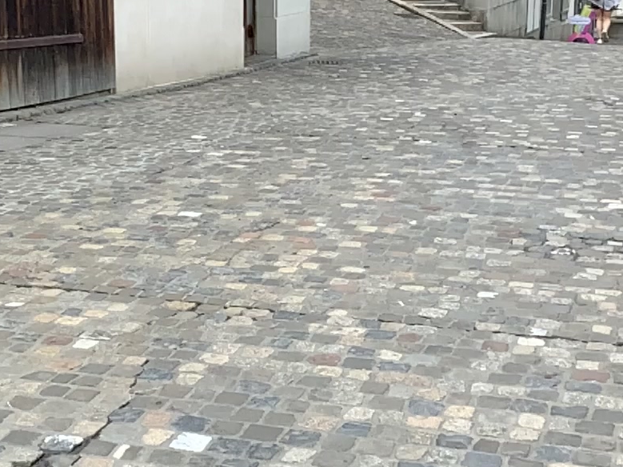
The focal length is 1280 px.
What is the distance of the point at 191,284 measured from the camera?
185 inches

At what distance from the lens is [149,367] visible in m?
3.85

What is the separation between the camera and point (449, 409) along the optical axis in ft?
11.5

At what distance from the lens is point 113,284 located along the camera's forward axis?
471 centimetres

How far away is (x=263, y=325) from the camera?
13.8 feet

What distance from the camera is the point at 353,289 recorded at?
182 inches
